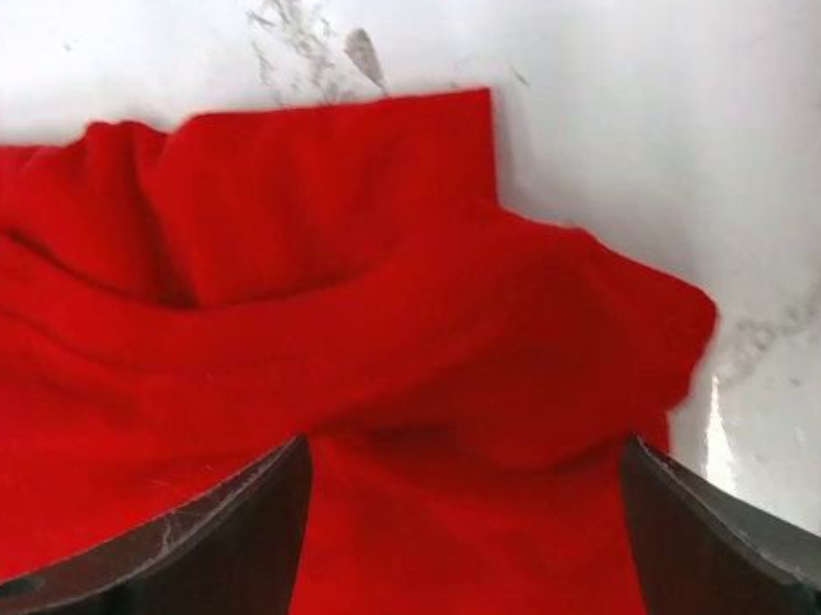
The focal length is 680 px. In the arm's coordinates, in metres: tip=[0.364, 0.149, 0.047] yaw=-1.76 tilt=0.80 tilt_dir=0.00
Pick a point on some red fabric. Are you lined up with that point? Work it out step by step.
Red fabric: at (154, 306)
Where the gripper would land if it went straight down: (476, 444)
Gap right in the image ≈ -0.084 m
Gap up in the image ≈ 0.034 m
Image right, in the arm's axes = (cos(yaw), sin(yaw)) = (cos(-1.76), sin(-1.76)) = (-0.188, -0.982)
Image up, in the arm's axes = (-sin(yaw), cos(yaw)) = (0.982, -0.188)
Move = gap right * image right + gap up * image up = -0.084 * (-0.188, -0.982) + 0.034 * (0.982, -0.188) = (0.049, 0.076) m
Target = tip + move = (0.364, 0.149) + (0.049, 0.076) = (0.413, 0.225) m
Length of the move = sqrt(0.049^2 + 0.076^2) = 0.090 m
Lined up (within 0.02 m)? 0.090 >= 0.02, so no
